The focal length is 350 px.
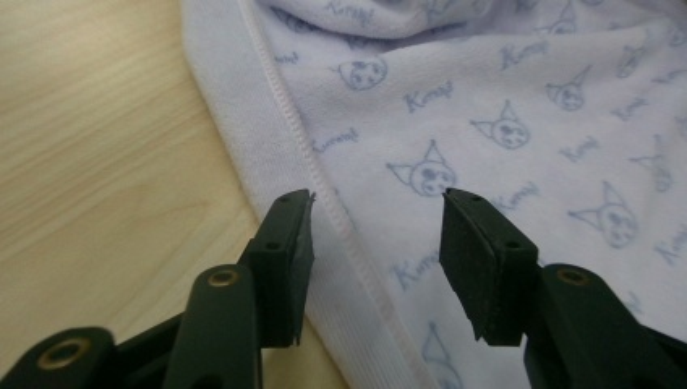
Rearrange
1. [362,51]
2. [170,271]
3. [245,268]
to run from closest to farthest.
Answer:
[245,268] < [170,271] < [362,51]

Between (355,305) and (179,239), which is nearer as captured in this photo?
(355,305)

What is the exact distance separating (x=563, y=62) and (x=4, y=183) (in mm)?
253

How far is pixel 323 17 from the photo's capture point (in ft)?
0.52

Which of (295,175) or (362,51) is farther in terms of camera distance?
(362,51)

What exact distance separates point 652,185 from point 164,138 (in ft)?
0.74

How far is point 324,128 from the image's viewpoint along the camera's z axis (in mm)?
136

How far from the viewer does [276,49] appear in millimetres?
148

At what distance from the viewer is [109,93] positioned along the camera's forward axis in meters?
0.15

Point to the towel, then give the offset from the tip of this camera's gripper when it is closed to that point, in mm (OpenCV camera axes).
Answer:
(486, 98), offset (61, -55, 59)

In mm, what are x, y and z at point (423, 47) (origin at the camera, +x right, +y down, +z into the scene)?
(37, -69, 163)

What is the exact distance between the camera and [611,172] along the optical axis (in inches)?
6.65

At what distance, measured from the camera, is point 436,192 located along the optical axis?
13.8 cm

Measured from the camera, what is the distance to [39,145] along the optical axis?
13.0cm

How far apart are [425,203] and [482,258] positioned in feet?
0.19

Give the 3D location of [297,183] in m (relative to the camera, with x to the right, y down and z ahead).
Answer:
(-0.015, -0.003, 0.111)

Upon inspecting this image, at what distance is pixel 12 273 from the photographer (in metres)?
0.11
